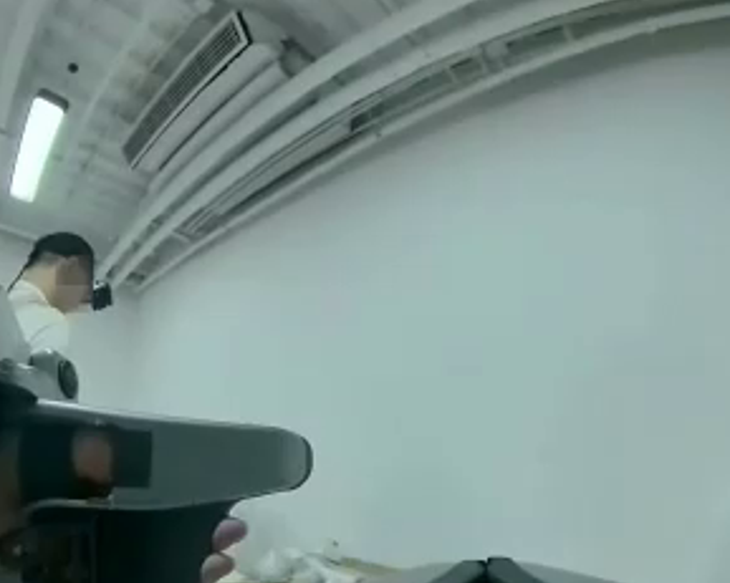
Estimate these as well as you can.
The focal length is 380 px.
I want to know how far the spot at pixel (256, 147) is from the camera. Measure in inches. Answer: I'd estimate 81 in.
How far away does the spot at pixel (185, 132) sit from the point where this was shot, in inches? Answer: That's 83 in.
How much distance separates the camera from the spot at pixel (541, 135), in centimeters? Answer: That's 135 cm.
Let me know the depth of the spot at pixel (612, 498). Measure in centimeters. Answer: Approximately 75 cm.
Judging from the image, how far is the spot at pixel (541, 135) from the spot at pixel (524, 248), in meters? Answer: ~0.50 m
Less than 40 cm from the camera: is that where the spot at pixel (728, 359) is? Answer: nope
